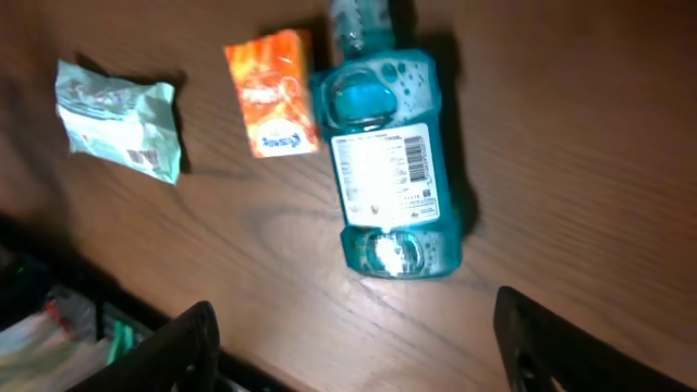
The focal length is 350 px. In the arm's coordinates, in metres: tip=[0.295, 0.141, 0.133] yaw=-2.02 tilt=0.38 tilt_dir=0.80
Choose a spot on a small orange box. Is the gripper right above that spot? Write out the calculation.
Small orange box: pixel (270, 92)
Spot straight below the gripper: (418, 199)
Error right in the image ≈ -0.094 m
Error up in the image ≈ 0.056 m
Image right, in the arm's axes = (cos(yaw), sin(yaw)) = (cos(-2.02), sin(-2.02)) = (-0.434, -0.901)
Image up, in the arm's axes = (-sin(yaw), cos(yaw)) = (0.901, -0.434)
Move = error right * image right + error up * image up = -0.094 * (-0.434, -0.901) + 0.056 * (0.901, -0.434) = (0.091, 0.060) m
Target = tip + move = (0.295, 0.141) + (0.091, 0.060) = (0.386, 0.201) m
Distance to move = sqrt(0.091^2 + 0.060^2) = 0.109 m
Lined up (within 0.02 m)? 0.109 >= 0.02, so no
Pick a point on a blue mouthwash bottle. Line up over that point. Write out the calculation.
Blue mouthwash bottle: pixel (387, 175)
Spot straight below the gripper: (418, 199)
Error right in the image ≈ -0.017 m
Error up in the image ≈ 0.013 m
Image right, in the arm's axes = (cos(yaw), sin(yaw)) = (cos(-2.02), sin(-2.02)) = (-0.434, -0.901)
Image up, in the arm's axes = (-sin(yaw), cos(yaw)) = (0.901, -0.434)
Move = error right * image right + error up * image up = -0.017 * (-0.434, -0.901) + 0.013 * (0.901, -0.434) = (0.019, 0.010) m
Target = tip + move = (0.295, 0.141) + (0.019, 0.010) = (0.314, 0.151) m
Distance to move = sqrt(0.019^2 + 0.010^2) = 0.021 m
Lined up already (within 0.02 m)? 0.021 >= 0.02, so no
